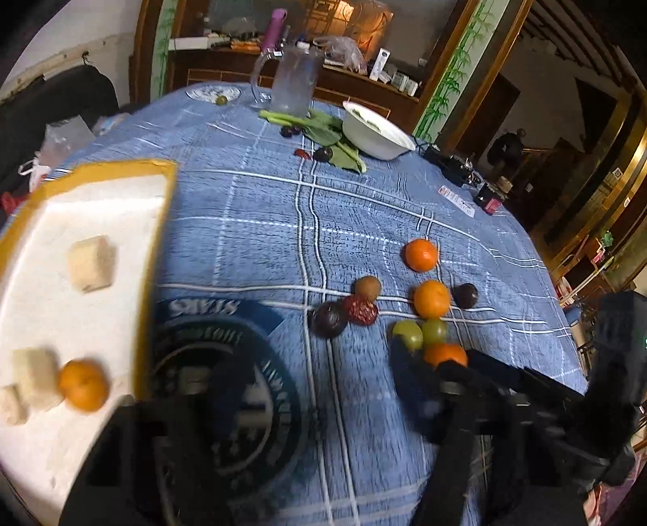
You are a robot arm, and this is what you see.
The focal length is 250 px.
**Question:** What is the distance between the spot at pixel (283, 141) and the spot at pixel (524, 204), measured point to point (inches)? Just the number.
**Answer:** 133.3

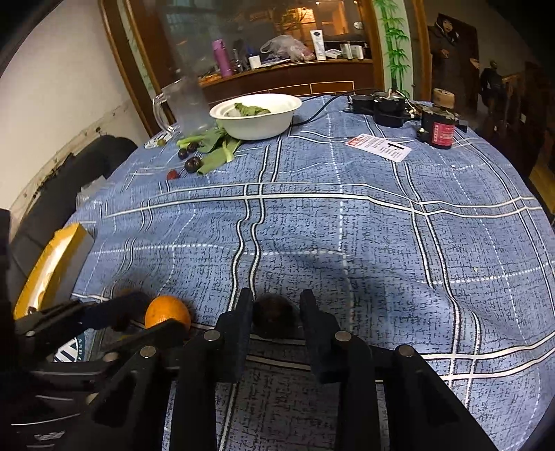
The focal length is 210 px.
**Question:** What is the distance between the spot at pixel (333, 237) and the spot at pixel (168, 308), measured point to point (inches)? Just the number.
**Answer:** 5.2

